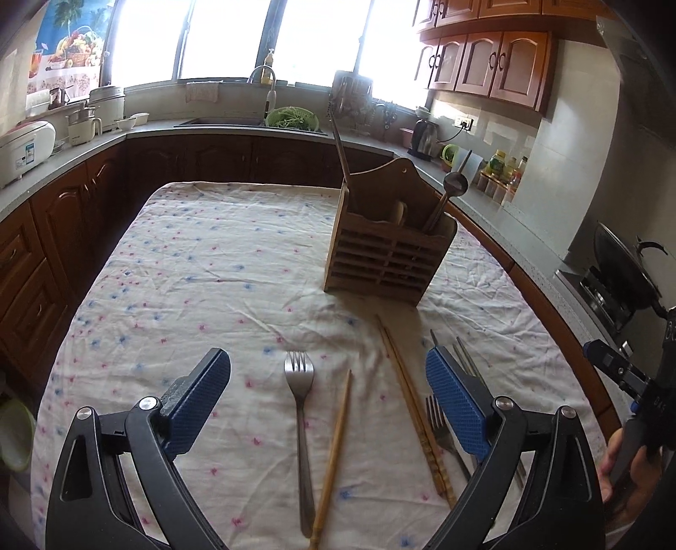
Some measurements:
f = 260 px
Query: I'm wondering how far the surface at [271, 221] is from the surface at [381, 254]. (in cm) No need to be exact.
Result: 24
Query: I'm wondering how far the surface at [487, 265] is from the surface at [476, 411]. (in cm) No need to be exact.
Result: 56
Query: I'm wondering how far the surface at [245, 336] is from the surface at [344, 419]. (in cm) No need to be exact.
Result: 13
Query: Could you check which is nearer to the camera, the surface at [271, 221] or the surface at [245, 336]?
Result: surface at [245, 336]
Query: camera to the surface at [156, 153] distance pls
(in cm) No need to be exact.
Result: 101
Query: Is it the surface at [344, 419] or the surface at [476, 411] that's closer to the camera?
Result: surface at [476, 411]
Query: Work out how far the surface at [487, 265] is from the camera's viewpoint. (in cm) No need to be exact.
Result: 52
